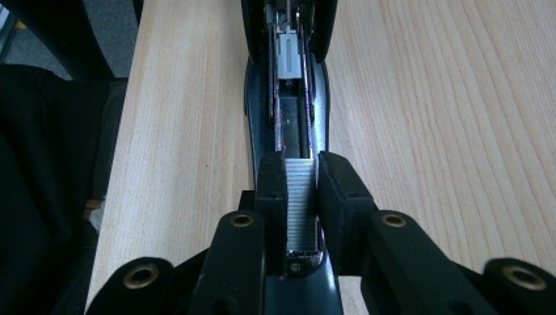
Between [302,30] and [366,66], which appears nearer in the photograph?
[302,30]

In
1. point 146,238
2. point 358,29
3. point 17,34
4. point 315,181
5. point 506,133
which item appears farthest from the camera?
point 17,34

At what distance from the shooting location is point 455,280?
5.1 centimetres

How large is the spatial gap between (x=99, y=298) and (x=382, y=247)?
0.188 ft

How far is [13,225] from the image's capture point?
183mm

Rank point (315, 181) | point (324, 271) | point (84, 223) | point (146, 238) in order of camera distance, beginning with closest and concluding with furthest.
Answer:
point (315, 181), point (324, 271), point (146, 238), point (84, 223)

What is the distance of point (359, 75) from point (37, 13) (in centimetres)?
35.6

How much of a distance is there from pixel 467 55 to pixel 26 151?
330 mm

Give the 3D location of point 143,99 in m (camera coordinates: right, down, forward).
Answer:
(-0.090, -0.039, 0.190)

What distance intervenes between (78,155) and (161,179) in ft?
0.436

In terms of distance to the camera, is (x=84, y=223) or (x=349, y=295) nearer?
(x=349, y=295)

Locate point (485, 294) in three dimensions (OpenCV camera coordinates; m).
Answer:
(0.043, 0.028, 0.058)

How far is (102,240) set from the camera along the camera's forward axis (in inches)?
6.18

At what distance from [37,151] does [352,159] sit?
23.1 centimetres

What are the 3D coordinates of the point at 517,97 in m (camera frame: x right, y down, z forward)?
(0.161, -0.040, 0.190)

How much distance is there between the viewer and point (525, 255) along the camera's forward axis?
0.154 m

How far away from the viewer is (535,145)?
0.580ft

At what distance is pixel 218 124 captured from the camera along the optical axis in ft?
0.601

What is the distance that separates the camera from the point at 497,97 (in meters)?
0.190

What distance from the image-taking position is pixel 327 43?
152 mm

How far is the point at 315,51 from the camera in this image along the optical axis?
0.523ft

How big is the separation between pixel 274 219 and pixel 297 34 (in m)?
0.115

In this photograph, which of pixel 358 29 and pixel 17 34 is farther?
pixel 17 34
